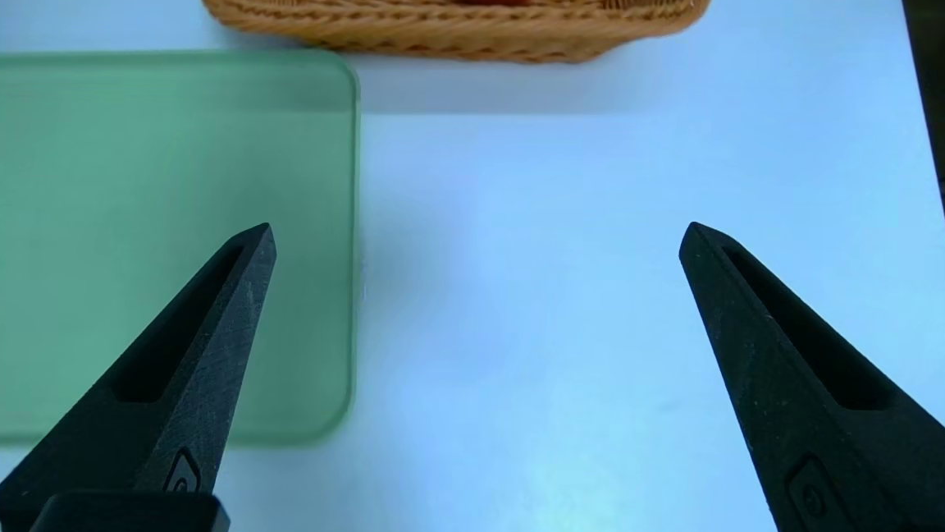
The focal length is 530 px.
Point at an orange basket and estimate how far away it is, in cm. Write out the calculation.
Location: (307, 12)
Edge pixels: (211, 13), (702, 13)
Size in pixels = 702 - 211 = 491 px
Actual size ≈ 27.8 cm
Distance from the camera = focal length * actual size / size in pixels = 530 * 27.8 / 491 = 30.0 cm
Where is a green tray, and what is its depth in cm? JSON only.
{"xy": [92, 162], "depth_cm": 37.0}
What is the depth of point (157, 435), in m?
0.066
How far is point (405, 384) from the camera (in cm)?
34.3
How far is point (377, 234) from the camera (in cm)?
36.3
